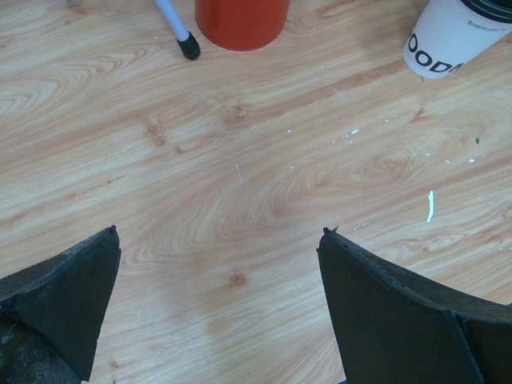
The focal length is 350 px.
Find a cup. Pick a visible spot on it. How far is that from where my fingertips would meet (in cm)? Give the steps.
Where the fingertips would meet: pixel (218, 236), depth ≈ 14.9 cm
Cup: pixel (240, 24), depth ≈ 35.2 cm
Ahead = object depth - fingertip depth = 35.2 - 14.9 = 20.3 cm
Right of the fingertips ≈ 2.0 cm
Down from the fingertips ≈ -19.2 cm
Distance = √(ahead² + right² + down²) = √(20.3² + 2.0² + (-19.2)²) = 28.0 cm
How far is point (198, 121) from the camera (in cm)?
36.4
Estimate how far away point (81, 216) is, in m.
0.336
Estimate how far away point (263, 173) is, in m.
0.352
